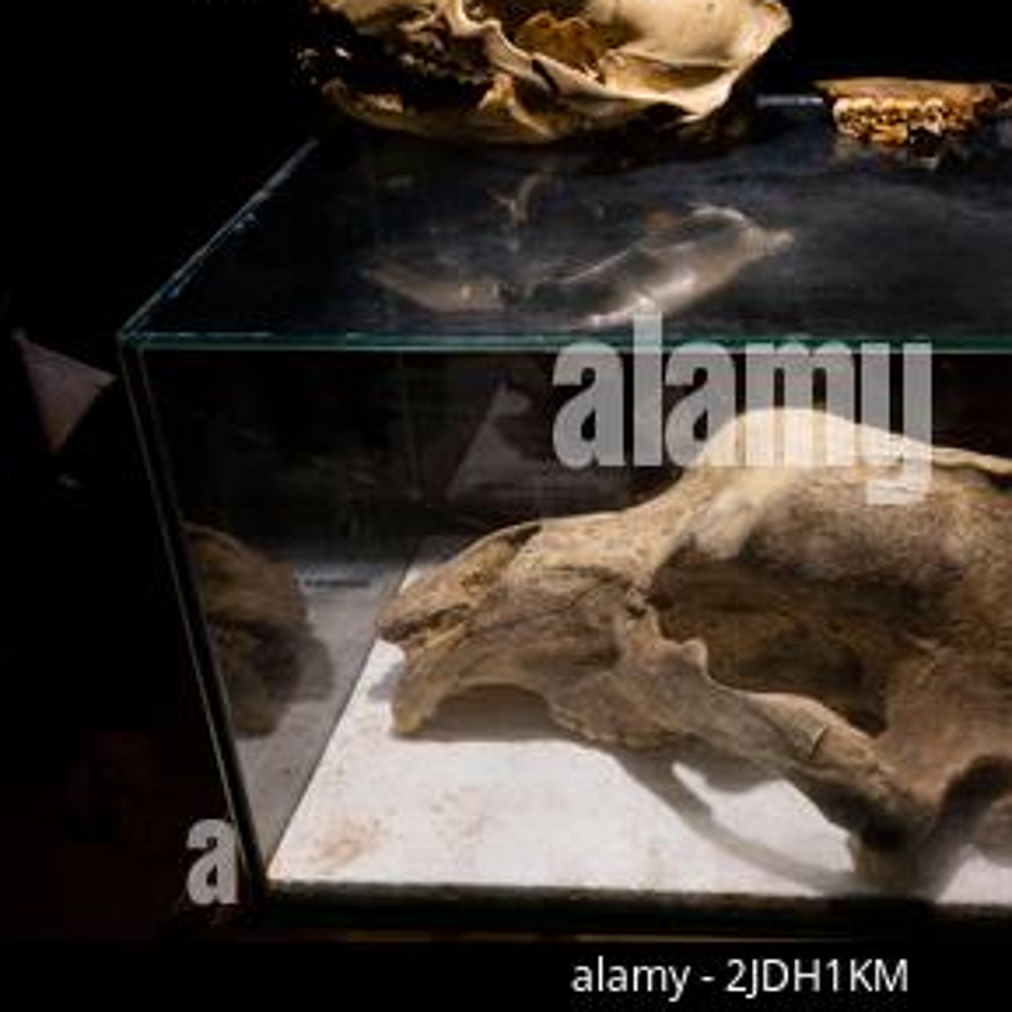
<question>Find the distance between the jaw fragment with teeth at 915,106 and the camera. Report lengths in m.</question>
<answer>1.43 metres</answer>
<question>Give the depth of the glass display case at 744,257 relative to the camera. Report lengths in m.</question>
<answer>1.30 metres</answer>
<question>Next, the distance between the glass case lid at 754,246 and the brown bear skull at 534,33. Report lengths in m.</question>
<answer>0.20 metres</answer>
